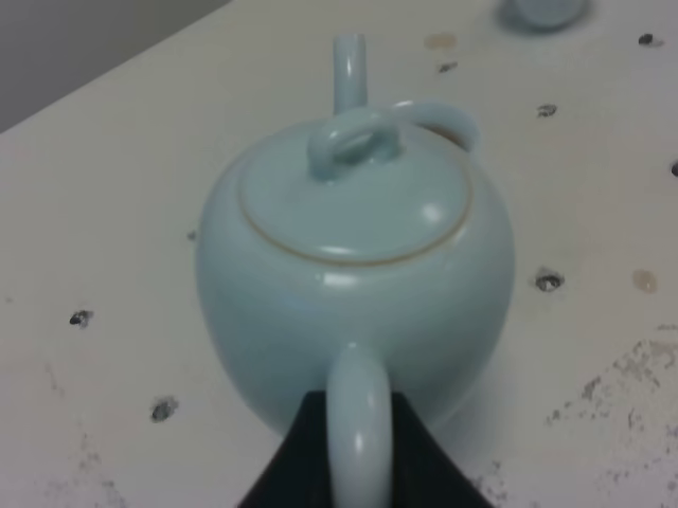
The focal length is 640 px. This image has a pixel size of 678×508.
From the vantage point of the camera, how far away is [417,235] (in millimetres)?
127

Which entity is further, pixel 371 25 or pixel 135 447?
pixel 371 25

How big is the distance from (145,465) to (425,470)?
0.611 feet

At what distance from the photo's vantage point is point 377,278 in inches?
4.80

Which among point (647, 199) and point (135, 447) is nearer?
point (135, 447)

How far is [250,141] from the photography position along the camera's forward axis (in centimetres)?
37.0

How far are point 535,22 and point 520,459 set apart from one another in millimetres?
257

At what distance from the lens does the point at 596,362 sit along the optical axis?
0.238 m

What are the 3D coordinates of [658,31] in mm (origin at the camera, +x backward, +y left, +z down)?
(-358, -173, -125)

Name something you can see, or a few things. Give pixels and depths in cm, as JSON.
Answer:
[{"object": "blue porcelain teapot", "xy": [356, 254], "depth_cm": 12.3}]

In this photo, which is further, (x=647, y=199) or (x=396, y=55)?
(x=396, y=55)

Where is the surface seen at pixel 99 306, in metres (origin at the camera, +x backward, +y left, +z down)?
(-0.309, 0.117, 0.023)

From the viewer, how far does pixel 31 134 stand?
0.425 m

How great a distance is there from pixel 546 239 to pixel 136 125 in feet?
0.862

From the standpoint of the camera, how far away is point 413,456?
97 millimetres

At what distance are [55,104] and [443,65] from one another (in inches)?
10.39

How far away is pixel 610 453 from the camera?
0.216 metres

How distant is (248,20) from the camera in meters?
0.464
